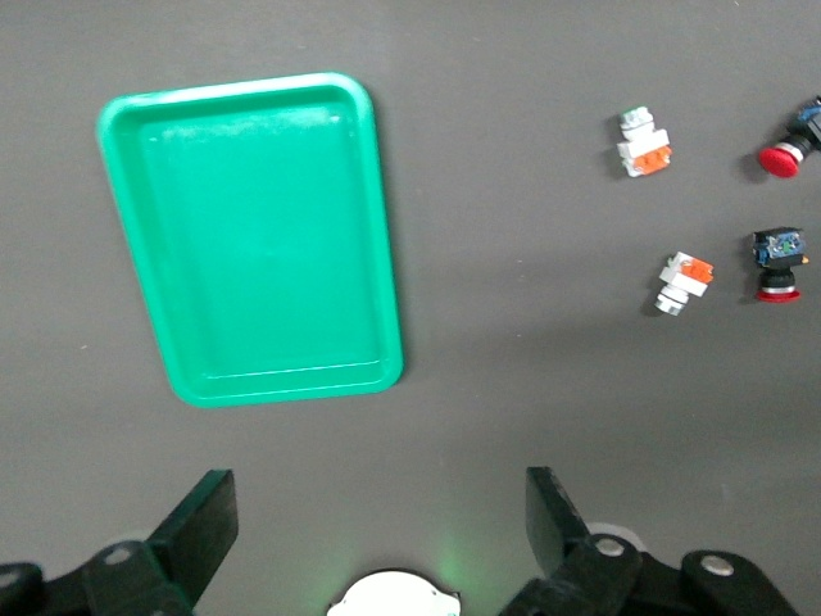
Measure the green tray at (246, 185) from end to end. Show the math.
Actual size: about 33.0 cm
Endpoints: (231, 85), (268, 400)
Size in the image = sqrt((268 - 231)^2 + (400 - 85)^2) = 317 px
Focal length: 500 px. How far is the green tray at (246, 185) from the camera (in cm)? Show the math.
Distance from the camera = focal length * actual size / size in the image = 500 * 33.0 / 317 = 52.1 cm
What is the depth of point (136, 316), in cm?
56.1
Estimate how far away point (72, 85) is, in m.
0.482
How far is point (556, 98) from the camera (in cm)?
48.6
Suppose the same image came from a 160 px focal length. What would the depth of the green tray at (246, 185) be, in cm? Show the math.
Distance from the camera = focal length * actual size / size in the image = 160 * 33.0 / 317 = 16.7 cm
